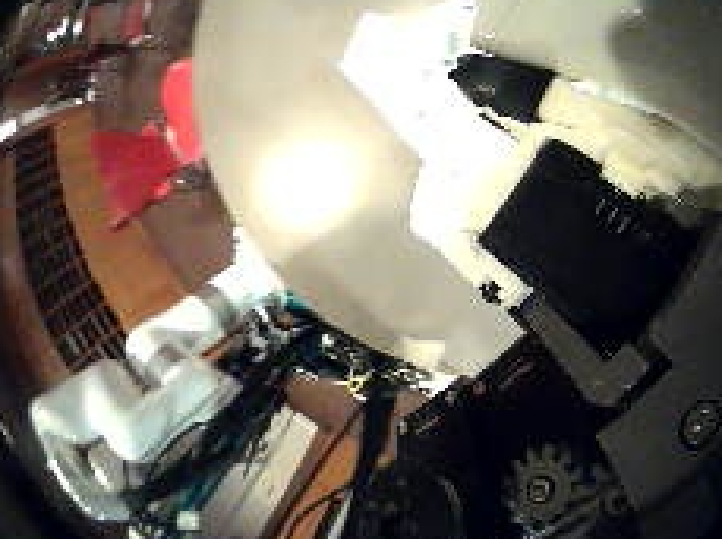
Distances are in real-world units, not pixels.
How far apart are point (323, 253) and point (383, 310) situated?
0.12m

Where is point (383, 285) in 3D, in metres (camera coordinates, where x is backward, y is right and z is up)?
(-0.323, 0.029, -0.022)

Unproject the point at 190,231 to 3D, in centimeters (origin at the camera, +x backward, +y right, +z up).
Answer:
(-197.7, -158.5, 28.8)

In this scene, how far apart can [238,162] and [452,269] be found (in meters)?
0.33

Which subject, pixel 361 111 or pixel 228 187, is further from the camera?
pixel 228 187

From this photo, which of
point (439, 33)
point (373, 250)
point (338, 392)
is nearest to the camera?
point (439, 33)

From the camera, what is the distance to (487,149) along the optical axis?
0.17 m

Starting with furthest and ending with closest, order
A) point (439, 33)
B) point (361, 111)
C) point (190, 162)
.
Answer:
point (190, 162), point (361, 111), point (439, 33)

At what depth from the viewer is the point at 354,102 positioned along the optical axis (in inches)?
8.39

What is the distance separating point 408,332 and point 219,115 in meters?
0.43

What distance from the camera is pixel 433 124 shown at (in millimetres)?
175

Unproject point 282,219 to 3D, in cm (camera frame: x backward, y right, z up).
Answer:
(-33.3, -11.3, 6.9)

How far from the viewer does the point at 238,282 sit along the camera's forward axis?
44.8 centimetres

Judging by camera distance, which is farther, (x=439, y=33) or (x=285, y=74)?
(x=285, y=74)

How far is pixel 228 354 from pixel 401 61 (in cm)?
70.4

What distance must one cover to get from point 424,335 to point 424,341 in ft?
0.05

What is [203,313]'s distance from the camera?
1.244 ft

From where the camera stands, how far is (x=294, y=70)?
21.6 cm

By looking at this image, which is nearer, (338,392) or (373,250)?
(373,250)

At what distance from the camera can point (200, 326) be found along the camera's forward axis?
36.9 centimetres

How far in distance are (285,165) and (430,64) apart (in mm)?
213

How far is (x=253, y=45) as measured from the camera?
21.4cm

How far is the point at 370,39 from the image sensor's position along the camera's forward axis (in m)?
0.14
